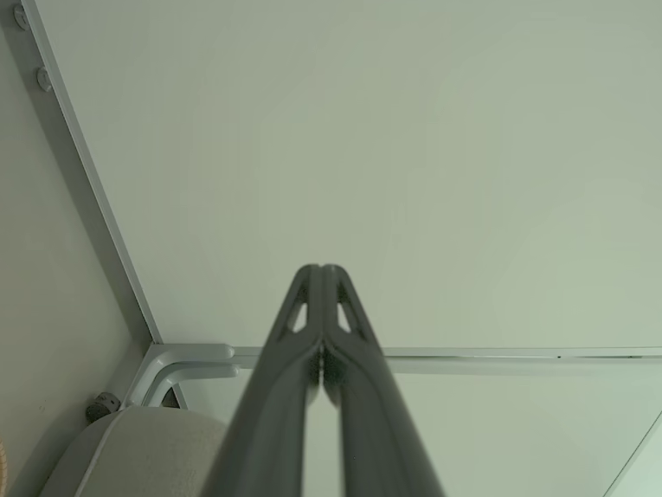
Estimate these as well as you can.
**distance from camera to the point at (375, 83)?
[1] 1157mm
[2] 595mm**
[2]

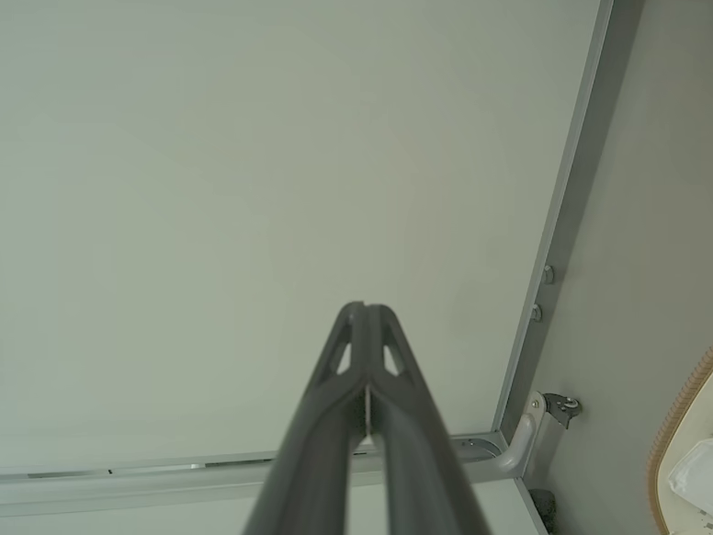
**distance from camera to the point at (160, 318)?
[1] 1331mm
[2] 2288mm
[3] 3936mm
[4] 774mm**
[4]

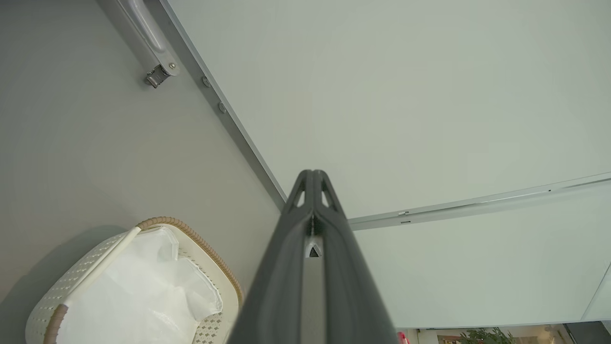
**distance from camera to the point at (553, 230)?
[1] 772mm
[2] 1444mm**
[1]

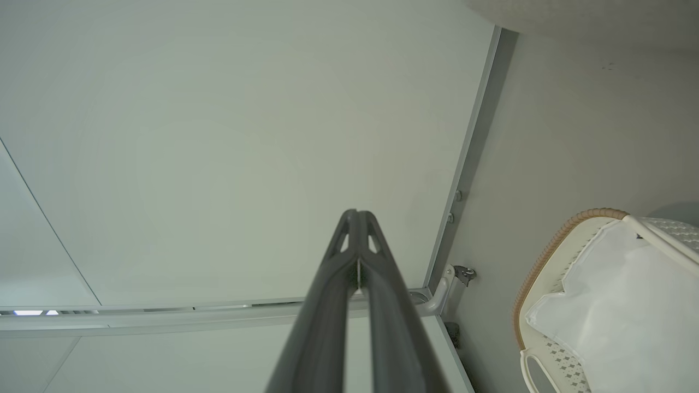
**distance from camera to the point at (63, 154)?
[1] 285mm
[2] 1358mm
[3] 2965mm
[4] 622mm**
[4]

